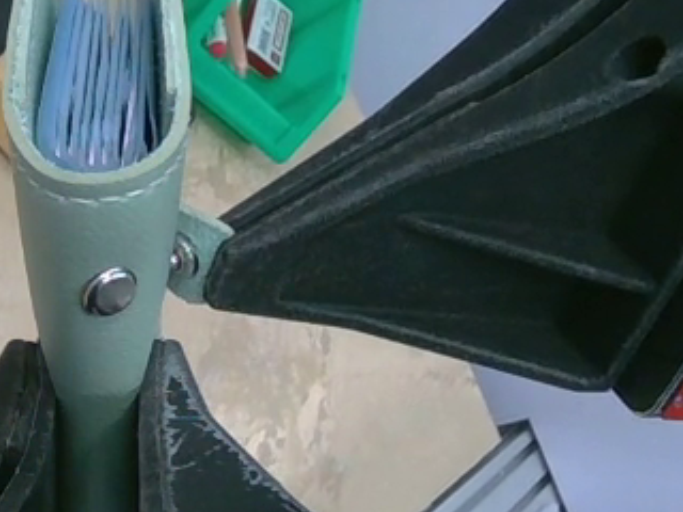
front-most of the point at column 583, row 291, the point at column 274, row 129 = the point at column 583, row 291
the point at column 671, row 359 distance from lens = 181 mm
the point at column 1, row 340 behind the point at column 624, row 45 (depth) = 314 mm
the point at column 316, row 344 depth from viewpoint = 679 mm
